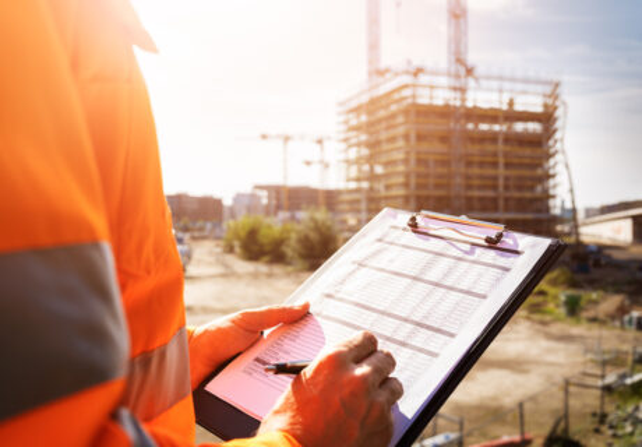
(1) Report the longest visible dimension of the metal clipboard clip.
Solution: 128 millimeters
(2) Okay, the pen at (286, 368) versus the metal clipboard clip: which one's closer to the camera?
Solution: the pen
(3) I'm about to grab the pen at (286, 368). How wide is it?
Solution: 12 millimeters
